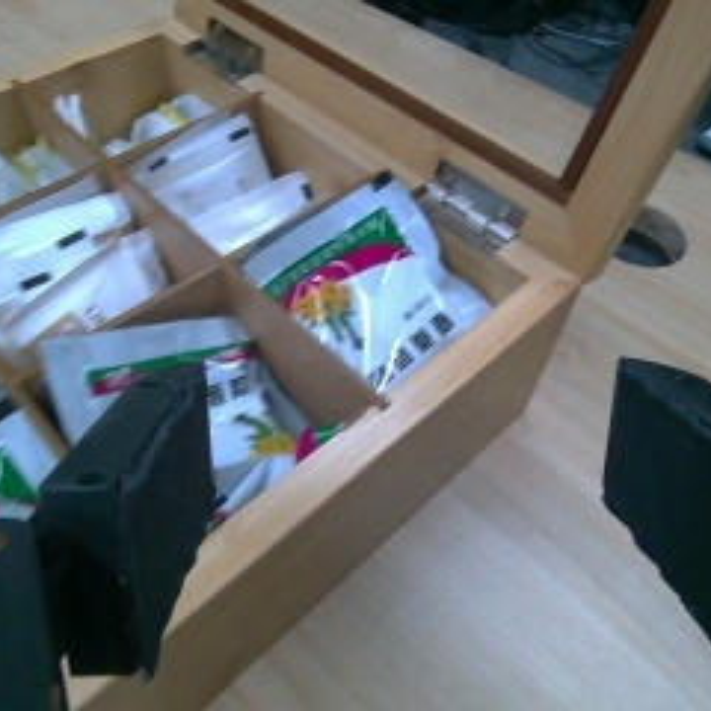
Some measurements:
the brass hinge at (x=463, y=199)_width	2 cm
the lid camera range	19 cm
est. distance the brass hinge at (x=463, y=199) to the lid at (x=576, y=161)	4 cm
